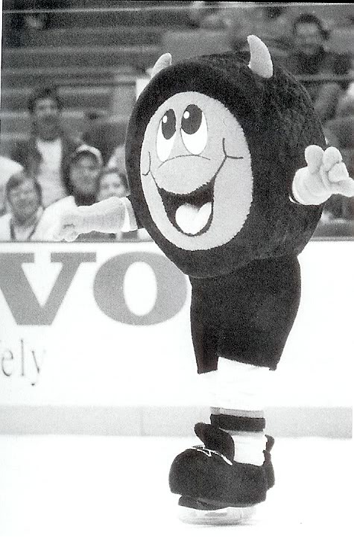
distance from camera to the round black mascot head near (x=222, y=161)?
A) 1.0 m
B) 4.6 m
C) 9.7 m
D) 2.2 m
B

What's the range from the camera to the white glove near (x=89, y=219)?
A) 5.0 m
B) 9.4 m
C) 2.6 m
A

I need to know which is nearer the camera, the surface at (x=343, y=293) or the black ice skate near (x=218, y=480).
A) the surface at (x=343, y=293)
B) the black ice skate near (x=218, y=480)
B

Depth estimate for the surface at (x=243, y=302), please.
A) 4.7 m
B) 7.3 m
A

Is the camera more than 4.2 m away from the surface at (x=39, y=293)?
A) Yes
B) No
A

what is distance of the surface at (x=294, y=455) to the camera
A) 3.8 m
B) 5.4 m
C) 2.6 m
B

The surface at (x=39, y=293) from the surface at (x=343, y=293), distance?
A) 7.2 m
B) 1.5 m
C) 0.7 m
D) 3.3 m
B

Could you work out the distance between the black ice skate near (x=218, y=480) and the white glove near (x=89, y=219)?
A) 1.2 m
B) 0.7 m
A

